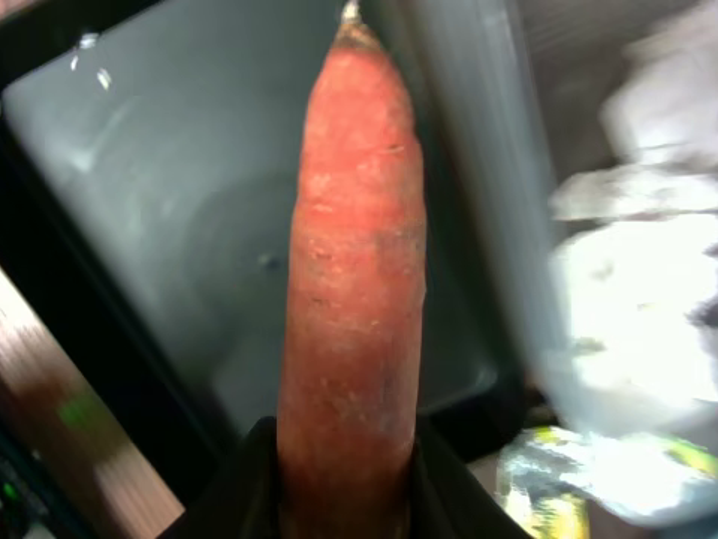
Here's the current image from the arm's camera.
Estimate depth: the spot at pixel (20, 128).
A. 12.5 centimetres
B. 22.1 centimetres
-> B.
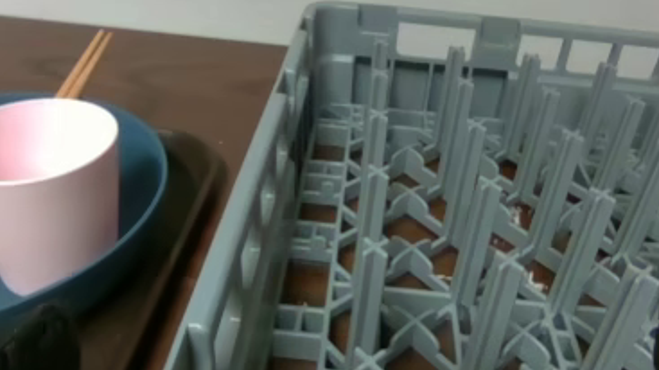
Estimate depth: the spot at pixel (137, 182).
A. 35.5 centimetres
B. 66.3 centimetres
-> A.
